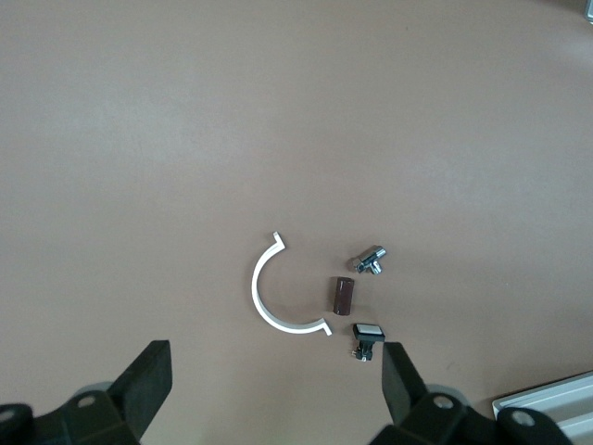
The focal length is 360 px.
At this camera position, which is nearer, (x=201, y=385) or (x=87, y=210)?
(x=87, y=210)

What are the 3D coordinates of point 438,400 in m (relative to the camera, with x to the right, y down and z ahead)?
(0.042, 0.053, 0.108)

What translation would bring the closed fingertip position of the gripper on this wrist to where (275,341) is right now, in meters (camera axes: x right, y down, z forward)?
(-0.032, 0.141, 0.468)

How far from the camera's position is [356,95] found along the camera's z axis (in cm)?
59.4

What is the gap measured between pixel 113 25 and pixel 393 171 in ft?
1.65

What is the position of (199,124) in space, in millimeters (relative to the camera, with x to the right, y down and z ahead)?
(-161, -164, 579)

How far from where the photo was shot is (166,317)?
0.61 meters

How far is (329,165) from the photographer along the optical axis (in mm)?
604

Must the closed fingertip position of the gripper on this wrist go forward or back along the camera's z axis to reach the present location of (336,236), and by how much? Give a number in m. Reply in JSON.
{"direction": "forward", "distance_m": 0.455}

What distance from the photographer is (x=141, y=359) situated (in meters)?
0.13

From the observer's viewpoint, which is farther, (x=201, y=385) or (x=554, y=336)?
(x=554, y=336)

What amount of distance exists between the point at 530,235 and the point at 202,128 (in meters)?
0.61

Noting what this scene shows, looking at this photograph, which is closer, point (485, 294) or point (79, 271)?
point (79, 271)

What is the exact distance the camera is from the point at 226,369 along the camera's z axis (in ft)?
2.07

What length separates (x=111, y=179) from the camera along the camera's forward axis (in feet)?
1.90

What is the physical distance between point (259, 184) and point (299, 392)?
0.38 m

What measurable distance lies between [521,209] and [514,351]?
0.27m

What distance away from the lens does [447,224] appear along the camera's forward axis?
2.078 ft

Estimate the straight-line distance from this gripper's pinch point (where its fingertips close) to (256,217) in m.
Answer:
0.45

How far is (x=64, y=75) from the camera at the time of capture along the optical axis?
55.3cm

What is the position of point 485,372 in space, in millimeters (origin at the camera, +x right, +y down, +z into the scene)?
(351, 276, 674)

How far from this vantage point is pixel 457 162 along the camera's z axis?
622mm

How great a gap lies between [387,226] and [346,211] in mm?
77

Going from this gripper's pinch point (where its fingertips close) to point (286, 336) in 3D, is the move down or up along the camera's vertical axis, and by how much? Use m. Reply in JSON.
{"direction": "down", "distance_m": 0.133}

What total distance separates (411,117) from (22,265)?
0.69 m
